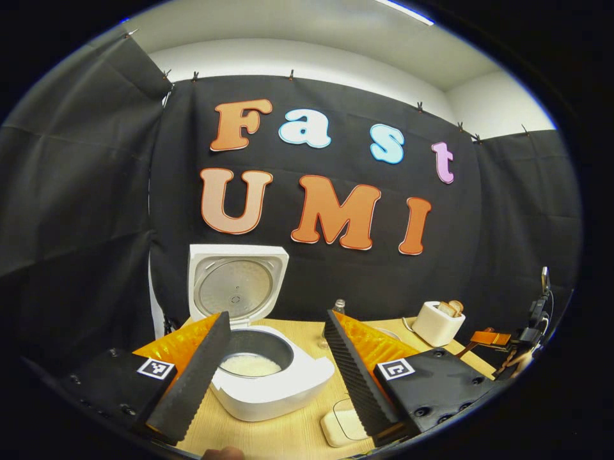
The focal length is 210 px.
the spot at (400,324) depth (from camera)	80.8 centimeters
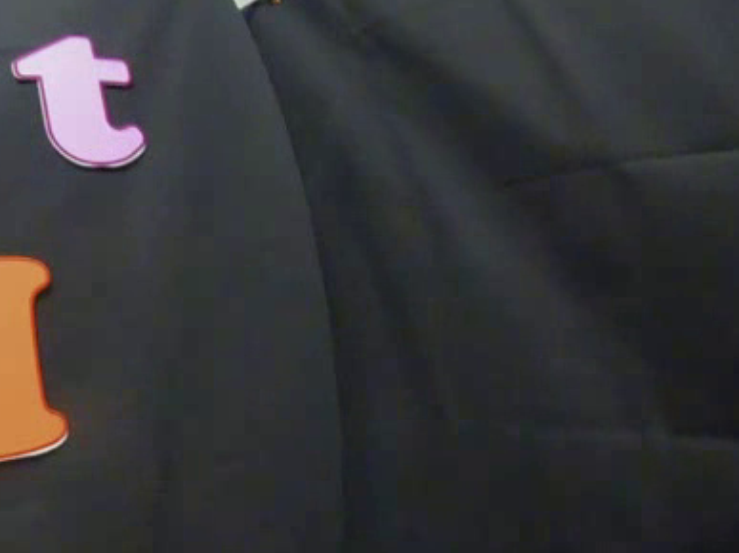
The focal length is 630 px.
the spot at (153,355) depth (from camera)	84.6 centimeters
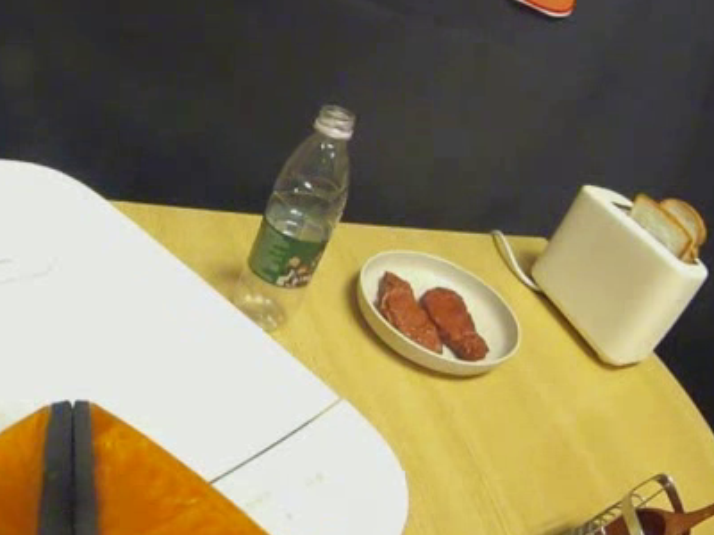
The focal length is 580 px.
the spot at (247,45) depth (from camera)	54.9 centimeters
